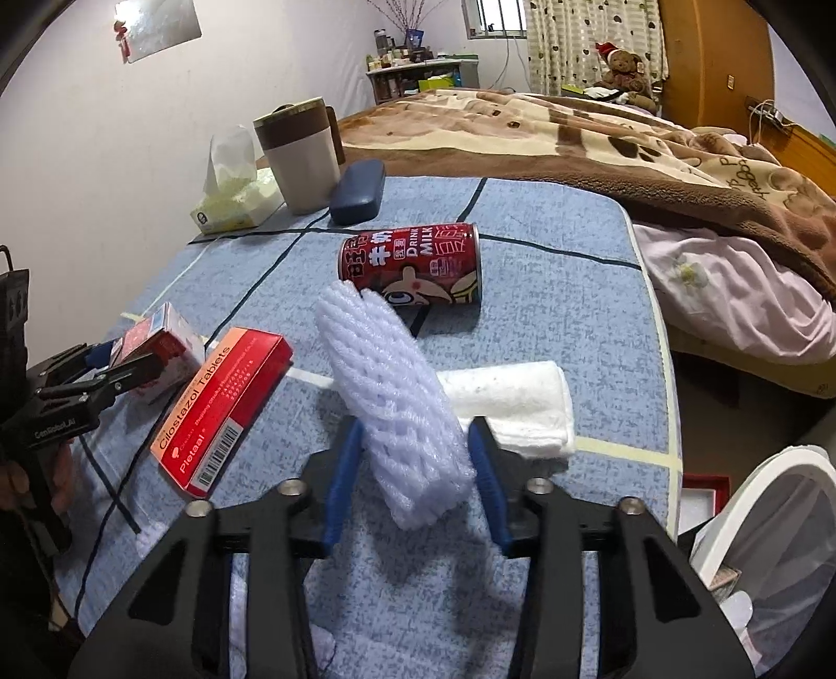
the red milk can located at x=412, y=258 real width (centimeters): 4.8
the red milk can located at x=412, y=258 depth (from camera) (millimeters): 180
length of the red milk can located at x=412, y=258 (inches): 3.4
